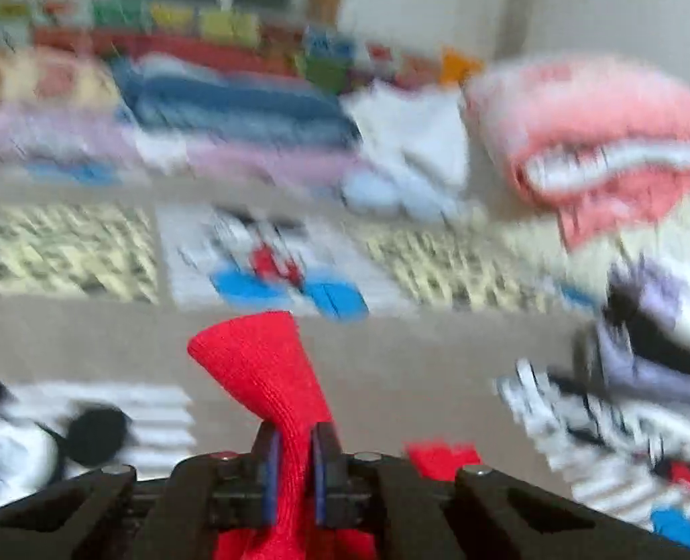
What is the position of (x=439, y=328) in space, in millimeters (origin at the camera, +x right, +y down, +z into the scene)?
(113, 56, 587)

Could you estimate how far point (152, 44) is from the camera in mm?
1276

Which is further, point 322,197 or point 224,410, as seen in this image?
point 322,197

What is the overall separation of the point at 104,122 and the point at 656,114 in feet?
3.693

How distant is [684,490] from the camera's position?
389 millimetres

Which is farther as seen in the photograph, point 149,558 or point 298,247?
point 298,247

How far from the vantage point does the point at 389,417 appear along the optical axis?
0.410 m

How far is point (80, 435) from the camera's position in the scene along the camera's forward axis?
29.8 centimetres

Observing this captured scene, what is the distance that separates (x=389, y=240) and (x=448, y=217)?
270 millimetres

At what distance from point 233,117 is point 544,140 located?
2.154ft

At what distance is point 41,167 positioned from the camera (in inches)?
33.18

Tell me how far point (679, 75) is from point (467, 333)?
1161 mm

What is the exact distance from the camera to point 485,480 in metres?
0.093

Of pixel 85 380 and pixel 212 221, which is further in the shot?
pixel 212 221

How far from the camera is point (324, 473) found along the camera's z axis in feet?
0.364

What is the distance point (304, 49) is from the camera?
1.459 m

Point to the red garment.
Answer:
(266,369)

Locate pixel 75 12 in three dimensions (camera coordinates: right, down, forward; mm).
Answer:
(-747, -795, 1141)
